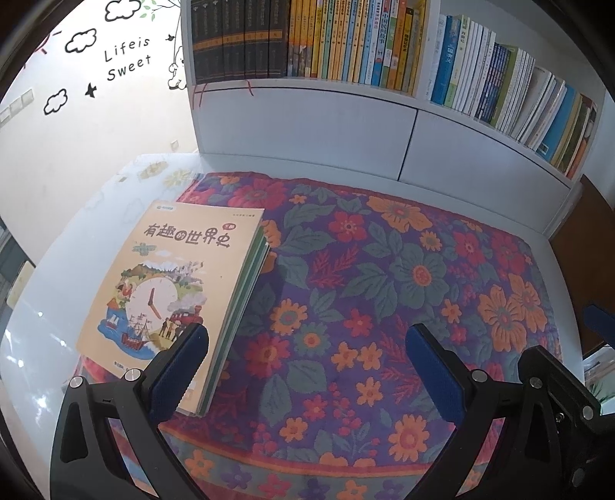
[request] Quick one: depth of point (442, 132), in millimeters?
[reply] Maybe 359 mm.
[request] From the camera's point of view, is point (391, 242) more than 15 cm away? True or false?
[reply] True
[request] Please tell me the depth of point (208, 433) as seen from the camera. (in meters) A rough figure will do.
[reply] About 0.17 m from the camera.
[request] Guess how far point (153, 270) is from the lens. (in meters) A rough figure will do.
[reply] That's 0.21 m.
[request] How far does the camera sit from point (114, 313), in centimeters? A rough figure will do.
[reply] Maybe 18 cm.
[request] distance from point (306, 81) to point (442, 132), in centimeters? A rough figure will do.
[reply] That's roughly 28 cm.
